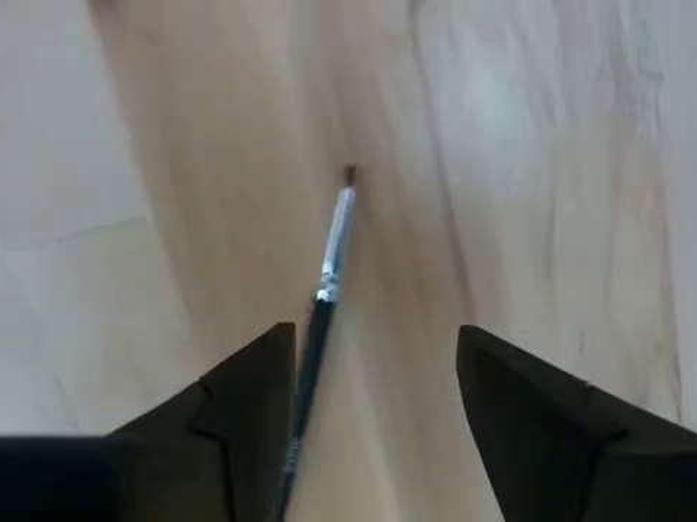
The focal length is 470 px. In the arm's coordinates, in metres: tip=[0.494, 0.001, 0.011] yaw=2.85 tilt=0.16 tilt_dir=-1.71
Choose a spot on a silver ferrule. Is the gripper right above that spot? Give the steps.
Silver ferrule: at (334, 255)
Spot straight below the gripper: (374, 316)
Gap right in the image ≈ -0.011 m
Gap up in the image ≈ 0.016 m
Image right, in the arm's axes = (cos(yaw), sin(yaw)) = (cos(2.85), sin(2.85)) = (-0.958, 0.287)
Image up, in the arm's axes = (-sin(yaw), cos(yaw)) = (-0.287, -0.958)
Move = gap right × image right + gap up × image up = -0.011 × (-0.958, 0.287) + 0.016 × (-0.287, -0.958) = (0.006, -0.018) m
New position = tip + move = (0.494, 0.001) + (0.006, -0.018) = (0.500, -0.017) m
Length of the move = √(0.006² + (-0.018)²) = 0.019 m
Lined up (within 0.02 m)? 0.019 < 0.02, so yes
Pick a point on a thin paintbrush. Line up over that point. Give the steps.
Thin paintbrush: at (327, 295)
Spot straight below the gripper: (374, 316)
Gap right in the image ≈ -0.013 m
Gap up in the image ≈ 0.006 m
Image right, in the arm's axes = (cos(yaw), sin(yaw)) = (cos(2.85), sin(2.85)) = (-0.958, 0.287)
Image up, in the arm's axes = (-sin(yaw), cos(yaw)) = (-0.287, -0.958)
Move = gap right × image right + gap up × image up = -0.013 × (-0.958, 0.287) + 0.006 × (-0.287, -0.958) = (0.011, -0.009) m
New position = tip + move = (0.494, 0.001) + (0.011, -0.009) = (0.505, -0.008) m
Length of the move = √(0.011² + (-0.009)²) = 0.014 m
Lined up to begin with (within 0.02 m)? 0.014 < 0.02, so yes
